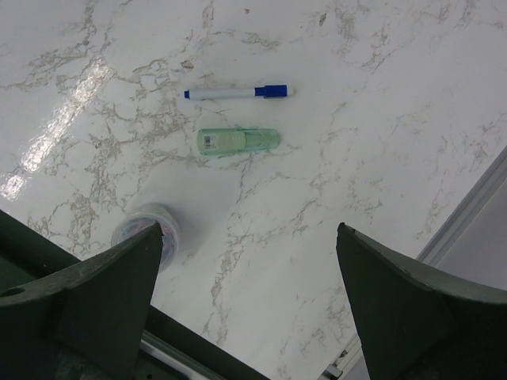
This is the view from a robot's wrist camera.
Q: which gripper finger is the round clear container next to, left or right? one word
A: left
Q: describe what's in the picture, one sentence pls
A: A view down past two dark gripper fingers at a white marble-patterned surface with a white and blue marker, a see-through green item and a round clear container.
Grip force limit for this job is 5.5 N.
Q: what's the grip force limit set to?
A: 5.5 N
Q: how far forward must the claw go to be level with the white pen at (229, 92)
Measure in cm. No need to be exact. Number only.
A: 20
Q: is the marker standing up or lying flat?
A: lying flat
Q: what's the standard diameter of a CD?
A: 120 mm
